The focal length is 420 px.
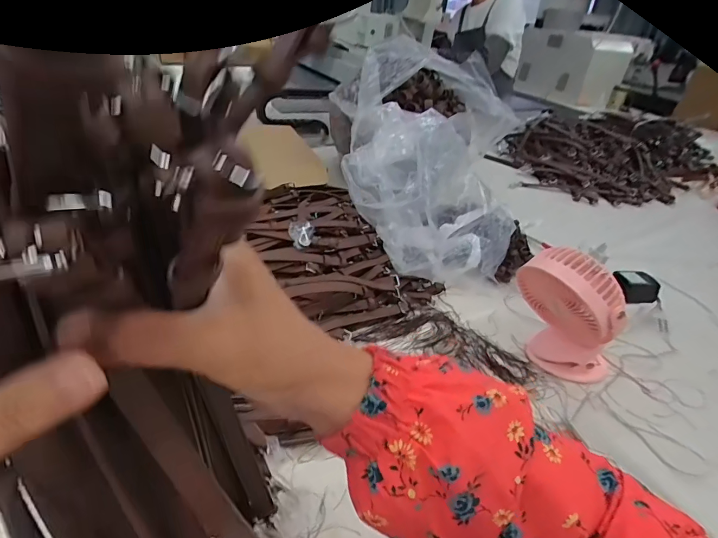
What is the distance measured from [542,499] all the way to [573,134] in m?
1.263

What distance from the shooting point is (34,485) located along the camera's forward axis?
0.579 feet

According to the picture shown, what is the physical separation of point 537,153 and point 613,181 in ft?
0.708

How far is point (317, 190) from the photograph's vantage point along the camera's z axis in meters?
0.905

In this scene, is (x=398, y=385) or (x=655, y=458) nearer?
(x=398, y=385)

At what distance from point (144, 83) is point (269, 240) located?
0.531m

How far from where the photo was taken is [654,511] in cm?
24.2

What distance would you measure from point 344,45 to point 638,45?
1.318m

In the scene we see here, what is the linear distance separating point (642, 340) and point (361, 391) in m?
0.678

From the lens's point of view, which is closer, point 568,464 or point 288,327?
point 288,327

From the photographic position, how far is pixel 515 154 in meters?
1.311

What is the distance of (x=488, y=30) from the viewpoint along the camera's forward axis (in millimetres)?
1597

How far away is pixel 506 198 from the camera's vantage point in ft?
4.004

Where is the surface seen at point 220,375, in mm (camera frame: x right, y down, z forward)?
(-60, 46, 186)

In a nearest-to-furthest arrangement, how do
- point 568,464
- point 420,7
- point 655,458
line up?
1. point 568,464
2. point 655,458
3. point 420,7

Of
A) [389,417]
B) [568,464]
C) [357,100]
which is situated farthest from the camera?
[357,100]

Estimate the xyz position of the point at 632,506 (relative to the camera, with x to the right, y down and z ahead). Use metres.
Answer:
(0.156, 0.136, 0.242)

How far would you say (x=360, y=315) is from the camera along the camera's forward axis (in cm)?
67.8

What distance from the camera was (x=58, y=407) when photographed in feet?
0.473

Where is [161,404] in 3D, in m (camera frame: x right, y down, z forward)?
(-0.088, 0.060, 0.189)

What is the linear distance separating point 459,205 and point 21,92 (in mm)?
740

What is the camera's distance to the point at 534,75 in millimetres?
2070

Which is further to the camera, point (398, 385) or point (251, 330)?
point (398, 385)
